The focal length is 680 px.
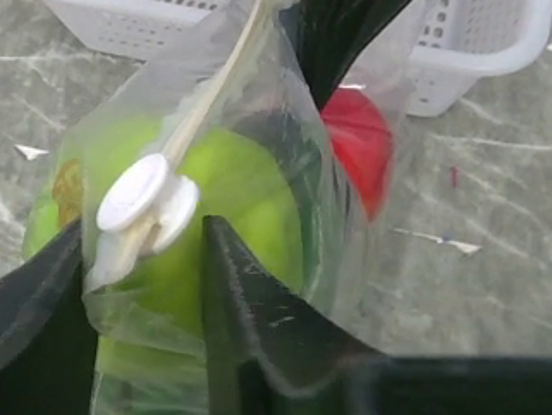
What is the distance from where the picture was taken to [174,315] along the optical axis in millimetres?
146

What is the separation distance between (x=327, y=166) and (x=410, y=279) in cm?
22.4

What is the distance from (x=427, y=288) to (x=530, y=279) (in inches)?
2.38

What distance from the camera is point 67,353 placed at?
9.9cm

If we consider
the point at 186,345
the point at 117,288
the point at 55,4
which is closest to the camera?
the point at 117,288

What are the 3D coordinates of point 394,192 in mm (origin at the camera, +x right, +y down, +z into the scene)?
(76, -11, 453)

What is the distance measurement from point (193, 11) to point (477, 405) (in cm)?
38.1

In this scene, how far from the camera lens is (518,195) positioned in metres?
0.453

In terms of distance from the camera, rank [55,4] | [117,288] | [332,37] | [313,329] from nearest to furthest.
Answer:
[313,329] → [117,288] → [332,37] → [55,4]

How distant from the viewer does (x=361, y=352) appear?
0.268 feet

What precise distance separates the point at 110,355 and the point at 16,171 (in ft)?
1.131

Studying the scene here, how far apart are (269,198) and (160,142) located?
4.0 centimetres

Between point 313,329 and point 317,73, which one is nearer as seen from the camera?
point 313,329

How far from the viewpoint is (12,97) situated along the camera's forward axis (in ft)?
1.600

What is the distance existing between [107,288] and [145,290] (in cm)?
1.1

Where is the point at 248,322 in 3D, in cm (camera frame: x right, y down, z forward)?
(-0.4, 1.5, 8.9)

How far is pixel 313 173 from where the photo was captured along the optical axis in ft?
0.675

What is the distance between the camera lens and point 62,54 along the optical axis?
0.508 m

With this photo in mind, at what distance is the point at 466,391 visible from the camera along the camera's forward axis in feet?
0.114

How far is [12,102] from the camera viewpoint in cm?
48.6

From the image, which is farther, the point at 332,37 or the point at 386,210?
the point at 386,210

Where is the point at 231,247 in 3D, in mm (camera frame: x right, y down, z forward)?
(-8, 7, 123)
